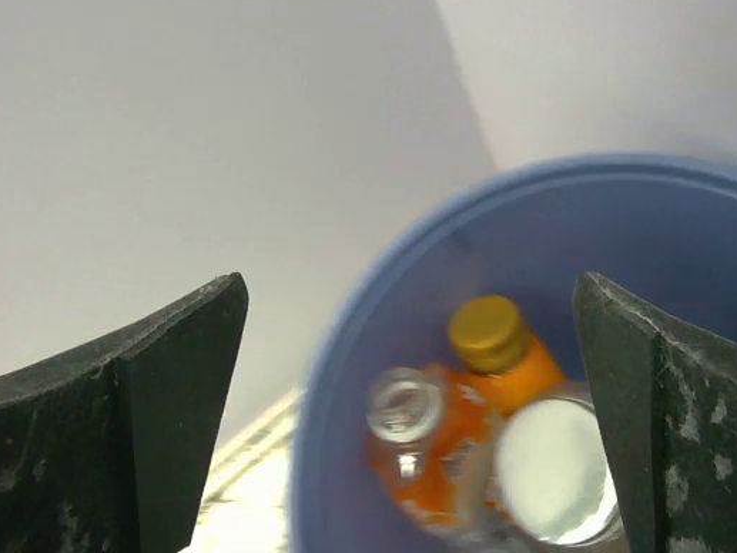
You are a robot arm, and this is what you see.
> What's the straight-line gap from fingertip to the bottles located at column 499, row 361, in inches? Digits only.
5.8
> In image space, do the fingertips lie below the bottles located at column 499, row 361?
no
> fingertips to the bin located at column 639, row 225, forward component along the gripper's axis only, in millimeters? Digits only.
81
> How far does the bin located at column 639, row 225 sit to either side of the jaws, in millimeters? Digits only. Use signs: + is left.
-103
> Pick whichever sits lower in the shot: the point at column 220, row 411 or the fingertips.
the point at column 220, row 411
